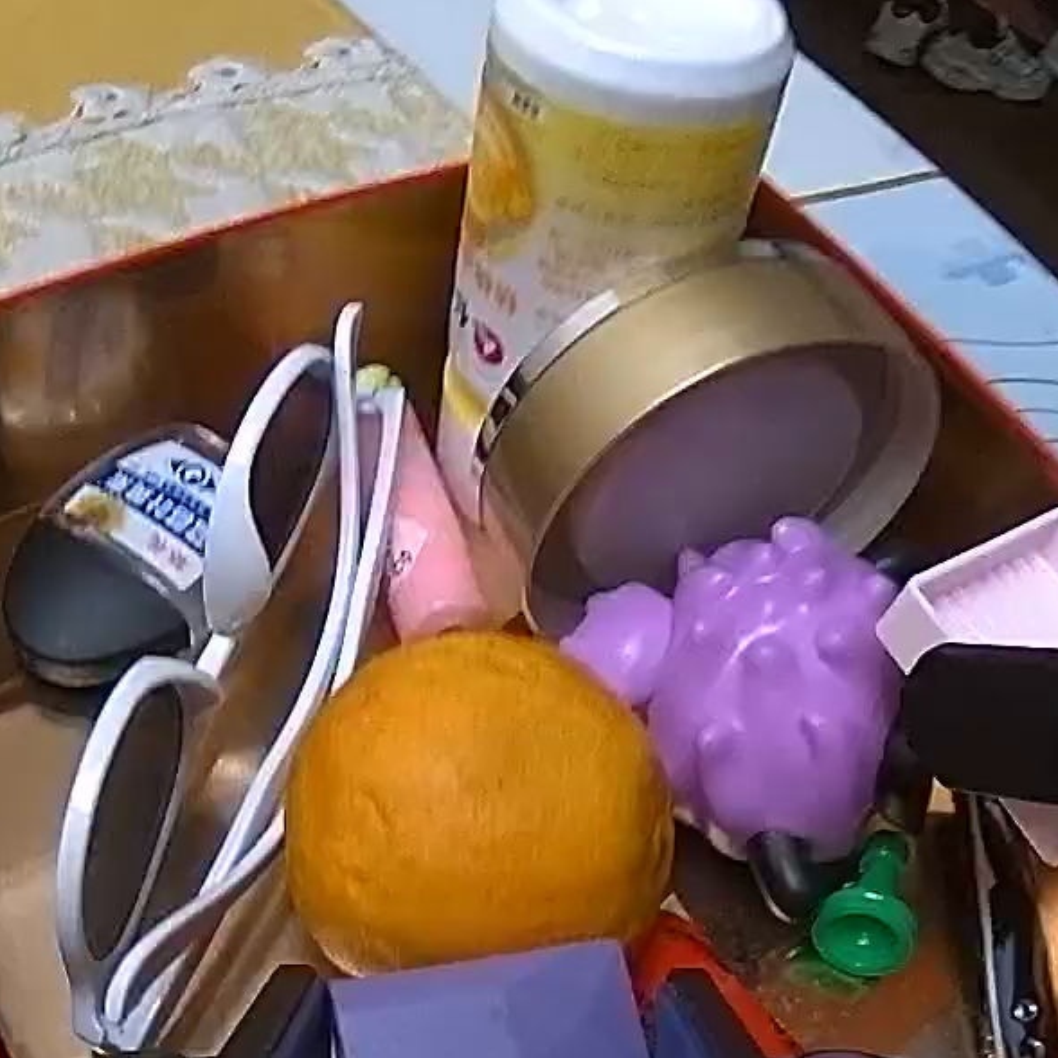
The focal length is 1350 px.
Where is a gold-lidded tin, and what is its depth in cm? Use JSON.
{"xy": [717, 400], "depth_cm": 19.0}
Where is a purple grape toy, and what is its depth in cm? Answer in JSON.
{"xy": [767, 691], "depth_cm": 19.1}
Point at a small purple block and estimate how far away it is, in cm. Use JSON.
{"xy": [477, 1049], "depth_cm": 14.5}
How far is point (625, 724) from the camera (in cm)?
18.0
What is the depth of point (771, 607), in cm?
19.6
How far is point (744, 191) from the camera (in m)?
0.194
